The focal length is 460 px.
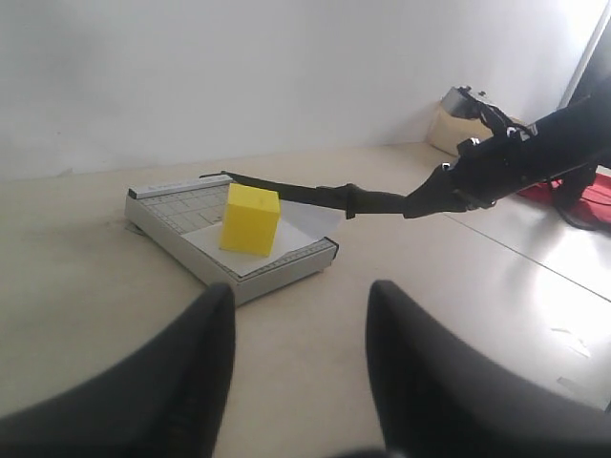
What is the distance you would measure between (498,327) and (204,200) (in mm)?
427

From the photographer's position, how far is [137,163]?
760mm

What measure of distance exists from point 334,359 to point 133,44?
0.51 meters

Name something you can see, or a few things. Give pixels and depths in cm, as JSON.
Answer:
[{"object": "cube", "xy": [249, 218], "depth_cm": 52.1}]

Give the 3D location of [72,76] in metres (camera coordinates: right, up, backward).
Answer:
(-0.303, 0.176, -0.620)

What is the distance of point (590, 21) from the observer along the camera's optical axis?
196.8 centimetres

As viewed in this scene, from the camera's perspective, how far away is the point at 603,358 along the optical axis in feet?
1.99

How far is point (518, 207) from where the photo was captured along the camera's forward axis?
1081 millimetres

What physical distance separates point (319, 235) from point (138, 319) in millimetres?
260

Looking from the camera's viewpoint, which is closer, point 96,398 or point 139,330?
point 96,398

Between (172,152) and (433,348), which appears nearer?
(433,348)

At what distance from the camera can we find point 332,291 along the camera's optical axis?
1.917 ft

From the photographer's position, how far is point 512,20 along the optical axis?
1495mm

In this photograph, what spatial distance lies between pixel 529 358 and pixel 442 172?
270 mm

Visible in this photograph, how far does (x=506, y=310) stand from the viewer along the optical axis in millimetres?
650

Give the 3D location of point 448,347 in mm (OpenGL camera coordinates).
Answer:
(27, -25, -84)

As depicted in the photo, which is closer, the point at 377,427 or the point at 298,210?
the point at 377,427

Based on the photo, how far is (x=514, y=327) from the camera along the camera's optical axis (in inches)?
24.31
